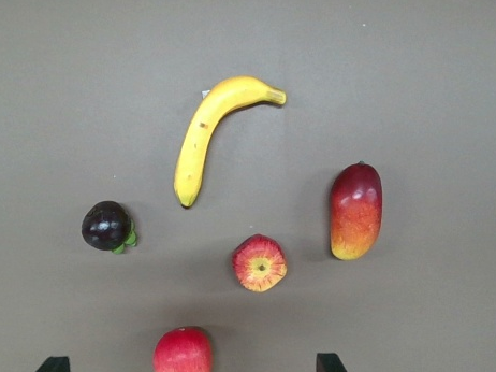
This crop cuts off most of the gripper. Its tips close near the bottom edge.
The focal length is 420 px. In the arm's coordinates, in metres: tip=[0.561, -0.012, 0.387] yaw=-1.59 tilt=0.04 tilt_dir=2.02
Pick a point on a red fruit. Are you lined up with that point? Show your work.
Red fruit: pixel (181, 360)
Spot straight below the gripper: (224, 222)
Error right in the picture ≈ -0.053 m
Error up in the picture ≈ -0.159 m
Picture right, in the arm's axes = (cos(yaw), sin(yaw)) = (cos(-1.59), sin(-1.59)) = (-0.019, -1.000)
Picture up, in the arm's axes = (-sin(yaw), cos(yaw)) = (1.000, -0.019)
Move = error right * picture right + error up * picture up = -0.053 * (-0.019, -1.000) + (-0.159) * (1.000, -0.019) = (-0.158, 0.056) m
New position = tip + move = (0.561, -0.012) + (-0.158, 0.056) = (0.403, 0.044) m
Length of the move = sqrt((-0.158)^2 + 0.056^2) = 0.168 m
Lined up (within 0.02 m)? 0.168 >= 0.02, so no
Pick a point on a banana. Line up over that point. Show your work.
Banana: pixel (234, 94)
Spot straight below the gripper: (224, 222)
Error right in the picture ≈ 0.017 m
Error up in the picture ≈ 0.162 m
Picture right, in the arm's axes = (cos(yaw), sin(yaw)) = (cos(-1.59), sin(-1.59)) = (-0.019, -1.000)
Picture up, in the arm's axes = (-sin(yaw), cos(yaw)) = (1.000, -0.019)
Move = error right * picture right + error up * picture up = 0.017 * (-0.019, -1.000) + 0.162 * (1.000, -0.019) = (0.162, -0.020) m
New position = tip + move = (0.561, -0.012) + (0.162, -0.020) = (0.723, -0.032) m
Length of the move = sqrt(0.162^2 + (-0.020)^2) = 0.163 m
Lined up before moving (within 0.02 m)? 0.163 >= 0.02, so no
